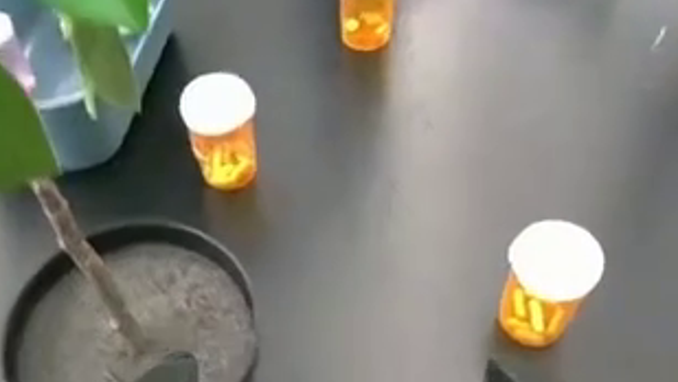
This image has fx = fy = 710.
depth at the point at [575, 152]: 0.505 m.
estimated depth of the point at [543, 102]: 0.534 m.
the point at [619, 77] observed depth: 0.549 m.
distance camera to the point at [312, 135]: 0.517 m.
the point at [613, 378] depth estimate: 0.404 m.
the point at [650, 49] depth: 0.566 m.
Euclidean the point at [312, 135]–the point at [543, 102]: 0.168 m.
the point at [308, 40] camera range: 0.577 m.
